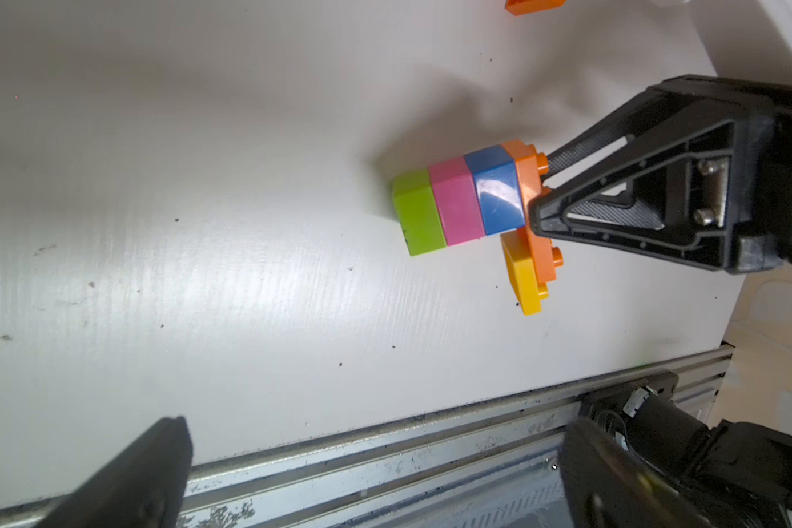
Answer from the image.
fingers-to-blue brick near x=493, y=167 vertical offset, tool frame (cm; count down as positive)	-3
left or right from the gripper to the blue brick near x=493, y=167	right
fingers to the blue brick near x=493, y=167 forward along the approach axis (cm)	11
